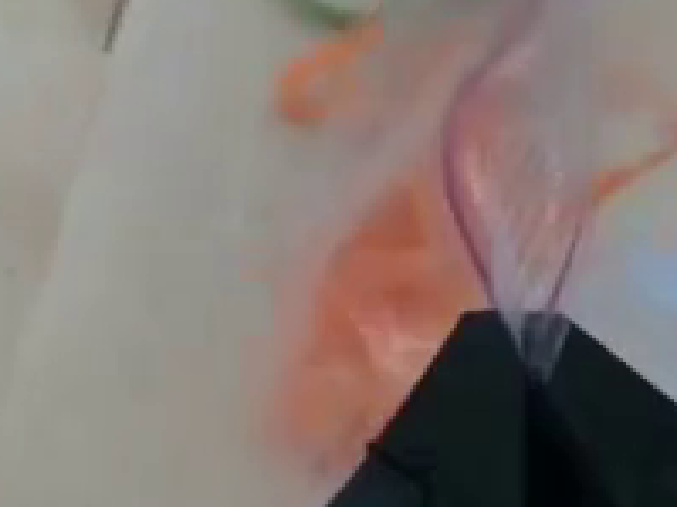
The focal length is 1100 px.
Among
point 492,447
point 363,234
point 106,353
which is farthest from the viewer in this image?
point 363,234

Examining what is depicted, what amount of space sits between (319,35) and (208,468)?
0.122m

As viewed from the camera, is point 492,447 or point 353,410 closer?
point 492,447

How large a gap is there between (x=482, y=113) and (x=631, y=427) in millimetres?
240

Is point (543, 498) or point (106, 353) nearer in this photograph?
point (543, 498)

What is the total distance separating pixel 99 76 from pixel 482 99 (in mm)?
106

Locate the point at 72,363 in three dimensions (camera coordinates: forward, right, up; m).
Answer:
(0.263, -0.061, -0.025)

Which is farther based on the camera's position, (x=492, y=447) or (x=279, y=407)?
(x=279, y=407)

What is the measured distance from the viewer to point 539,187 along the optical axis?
12.18 inches

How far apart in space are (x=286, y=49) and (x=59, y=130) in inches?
2.56

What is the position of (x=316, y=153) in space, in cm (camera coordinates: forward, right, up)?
(29.5, -0.5, 2.7)

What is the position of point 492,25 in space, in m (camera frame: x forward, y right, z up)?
(0.324, 0.047, 0.069)

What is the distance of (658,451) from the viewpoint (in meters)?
0.075

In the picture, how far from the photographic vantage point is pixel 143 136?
0.285 metres

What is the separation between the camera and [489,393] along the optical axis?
0.280ft

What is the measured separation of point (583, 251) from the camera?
30.7 cm

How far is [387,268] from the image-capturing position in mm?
290

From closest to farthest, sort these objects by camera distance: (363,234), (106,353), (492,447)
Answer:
(492,447), (106,353), (363,234)

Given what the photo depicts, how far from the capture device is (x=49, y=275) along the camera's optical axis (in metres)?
0.268

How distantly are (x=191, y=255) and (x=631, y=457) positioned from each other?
0.211 meters

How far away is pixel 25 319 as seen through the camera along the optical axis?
263 millimetres

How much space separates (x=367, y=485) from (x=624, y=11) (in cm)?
29.7

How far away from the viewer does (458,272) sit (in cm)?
29.4
